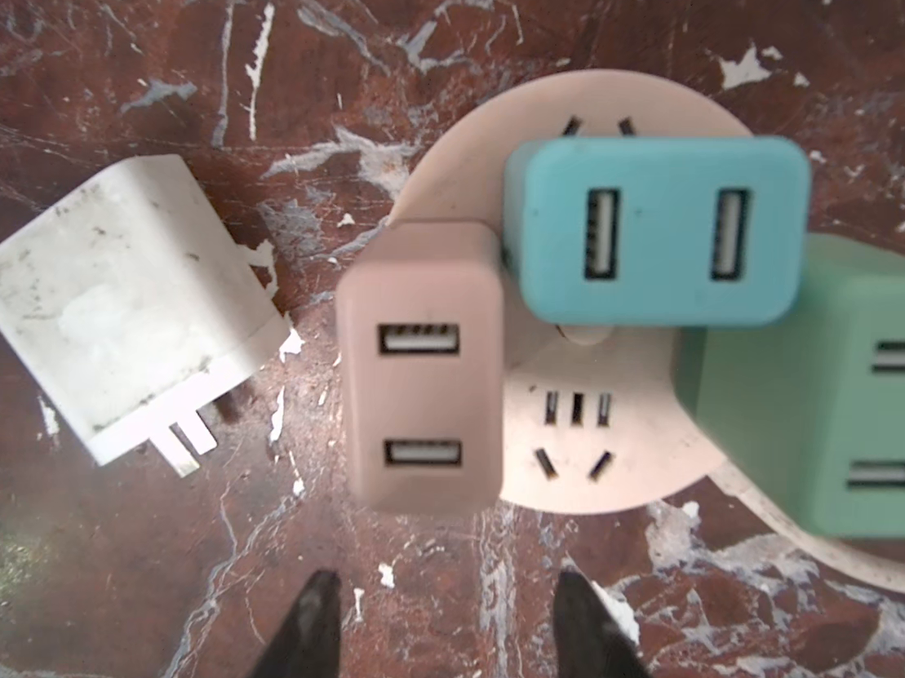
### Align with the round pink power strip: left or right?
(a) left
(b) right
(b) right

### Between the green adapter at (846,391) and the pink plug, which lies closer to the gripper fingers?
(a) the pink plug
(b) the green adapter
(a) the pink plug

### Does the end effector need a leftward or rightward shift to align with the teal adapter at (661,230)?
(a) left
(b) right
(b) right

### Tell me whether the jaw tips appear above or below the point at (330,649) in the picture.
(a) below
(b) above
(b) above

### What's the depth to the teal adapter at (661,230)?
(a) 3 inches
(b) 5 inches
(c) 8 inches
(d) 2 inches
(a) 3 inches

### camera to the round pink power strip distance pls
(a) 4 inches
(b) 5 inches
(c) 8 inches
(b) 5 inches

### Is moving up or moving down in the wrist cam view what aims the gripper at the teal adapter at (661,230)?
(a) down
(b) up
(b) up

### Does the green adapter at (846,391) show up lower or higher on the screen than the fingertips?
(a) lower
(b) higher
(b) higher

